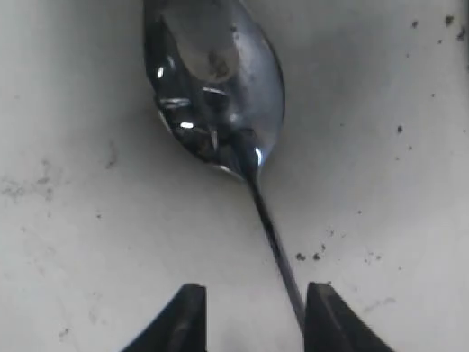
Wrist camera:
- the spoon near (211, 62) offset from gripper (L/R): Left: 13 mm
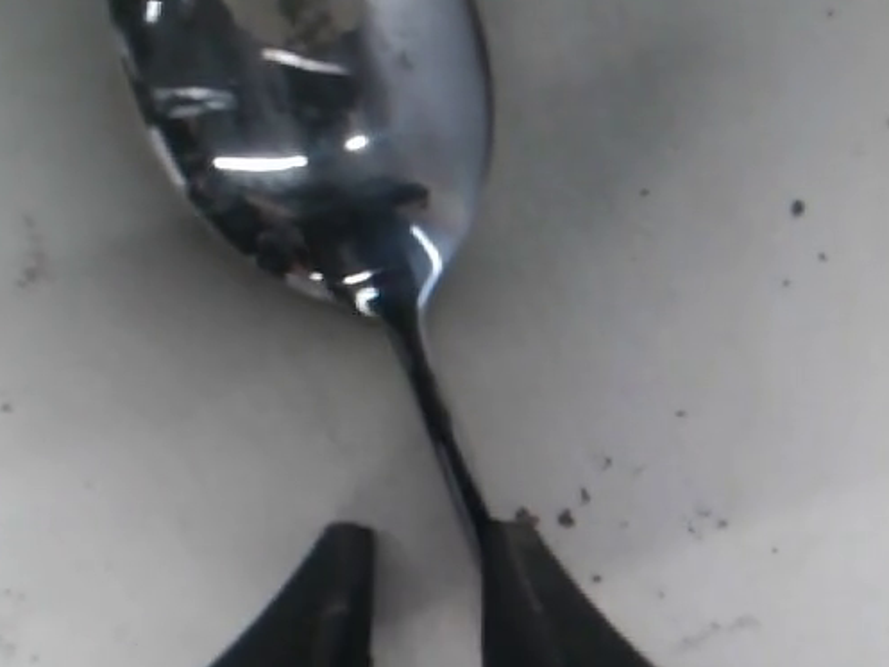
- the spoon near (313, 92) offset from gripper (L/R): Left: 13 mm
